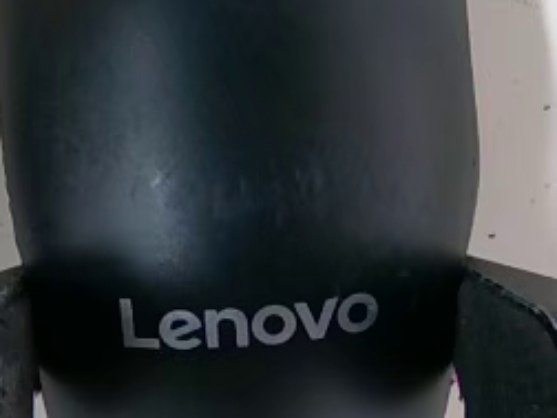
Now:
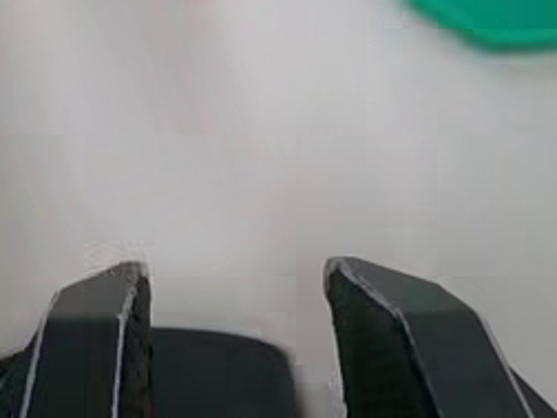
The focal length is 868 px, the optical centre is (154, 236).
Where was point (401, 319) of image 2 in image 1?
on the gripper
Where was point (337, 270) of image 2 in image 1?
on the gripper
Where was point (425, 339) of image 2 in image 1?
on the gripper
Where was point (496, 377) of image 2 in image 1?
on the gripper
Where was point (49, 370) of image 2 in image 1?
on the gripper
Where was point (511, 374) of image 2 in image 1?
on the gripper
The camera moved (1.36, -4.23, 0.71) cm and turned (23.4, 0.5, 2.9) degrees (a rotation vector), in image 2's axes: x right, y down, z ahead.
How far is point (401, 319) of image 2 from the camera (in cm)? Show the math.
Same point in image 1: it moves with the camera, so can't triangulate
Depth by eye ≈ 7.5 cm
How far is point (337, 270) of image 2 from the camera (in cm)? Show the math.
Same point in image 1: it moves with the camera, so can't triangulate
Depth by eye ≈ 9.5 cm
